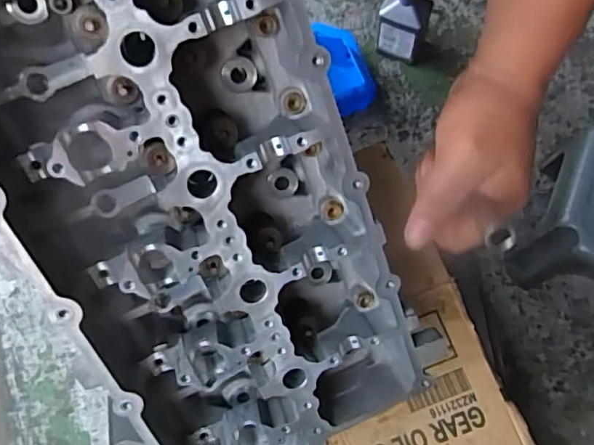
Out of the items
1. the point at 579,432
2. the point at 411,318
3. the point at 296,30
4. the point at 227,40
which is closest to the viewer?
the point at 296,30

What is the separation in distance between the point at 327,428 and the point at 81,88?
35.7 cm

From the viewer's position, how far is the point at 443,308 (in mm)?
627

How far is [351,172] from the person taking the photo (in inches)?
15.81

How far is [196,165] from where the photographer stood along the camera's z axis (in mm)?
367

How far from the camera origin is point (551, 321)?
1.012 m

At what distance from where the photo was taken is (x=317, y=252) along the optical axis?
427 mm

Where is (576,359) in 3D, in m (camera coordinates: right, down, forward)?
(0.515, 0.253, 0.983)

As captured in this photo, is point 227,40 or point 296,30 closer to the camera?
point 296,30

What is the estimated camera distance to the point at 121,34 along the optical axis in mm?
329

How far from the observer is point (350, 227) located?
1.452 ft

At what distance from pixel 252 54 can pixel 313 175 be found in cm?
10.9

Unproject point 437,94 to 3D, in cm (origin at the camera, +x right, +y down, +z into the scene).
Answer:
(30.3, -27.5, 115.2)

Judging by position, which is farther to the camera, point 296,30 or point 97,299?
point 97,299

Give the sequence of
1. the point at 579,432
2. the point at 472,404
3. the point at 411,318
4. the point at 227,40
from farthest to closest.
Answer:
1. the point at 579,432
2. the point at 472,404
3. the point at 411,318
4. the point at 227,40

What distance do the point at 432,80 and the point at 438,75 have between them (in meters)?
0.016

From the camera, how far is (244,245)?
15.78 inches

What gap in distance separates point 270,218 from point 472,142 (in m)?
0.212

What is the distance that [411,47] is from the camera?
1122 millimetres

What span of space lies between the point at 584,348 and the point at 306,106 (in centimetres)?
84.4

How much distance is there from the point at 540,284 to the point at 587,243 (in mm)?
190

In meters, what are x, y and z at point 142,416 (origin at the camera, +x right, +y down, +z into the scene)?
(-0.125, 0.157, 0.435)

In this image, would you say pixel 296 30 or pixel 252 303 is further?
pixel 252 303
